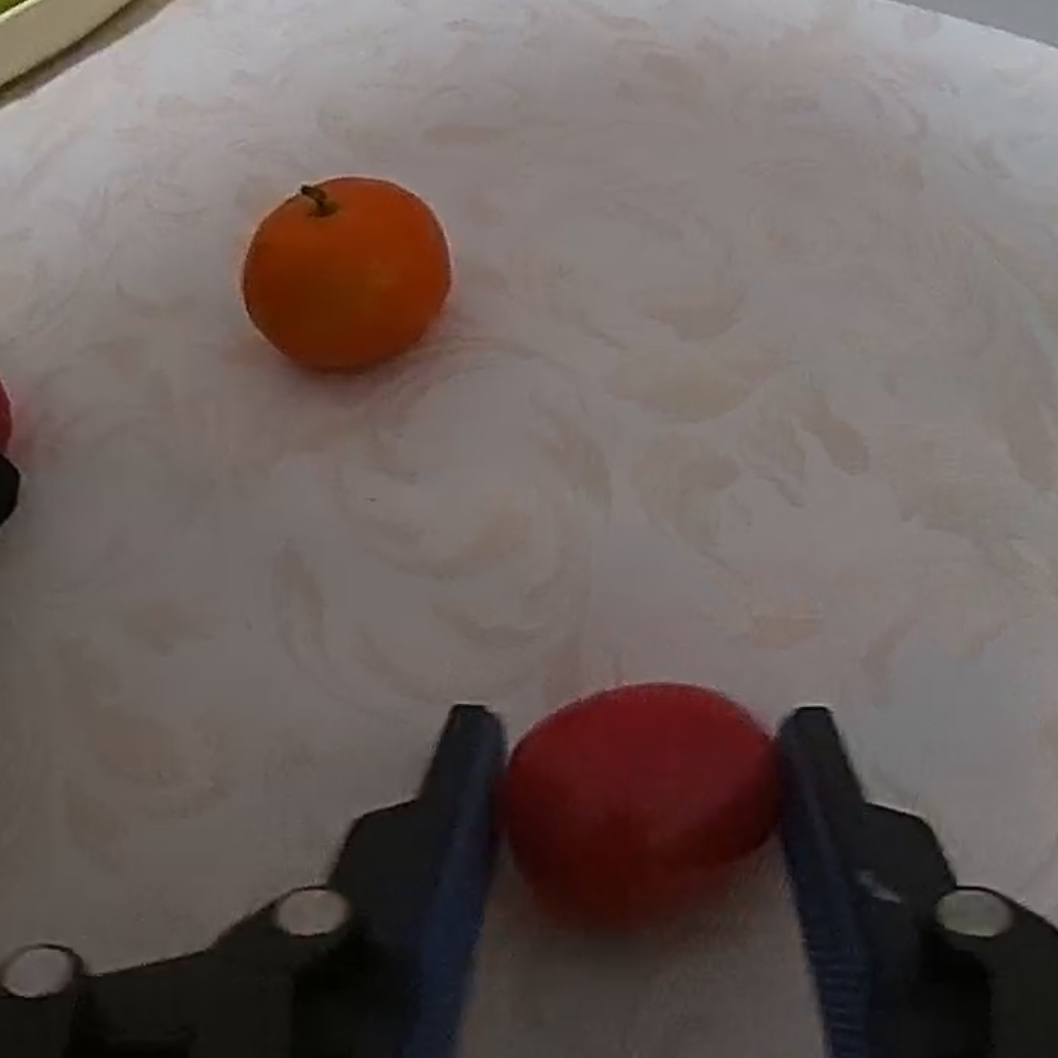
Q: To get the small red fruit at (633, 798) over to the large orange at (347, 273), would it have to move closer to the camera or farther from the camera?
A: Farther
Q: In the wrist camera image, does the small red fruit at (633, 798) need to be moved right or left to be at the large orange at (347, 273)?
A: Left
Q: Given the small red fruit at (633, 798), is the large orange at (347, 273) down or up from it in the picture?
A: Up
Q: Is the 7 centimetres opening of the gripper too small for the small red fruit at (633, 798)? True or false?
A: False
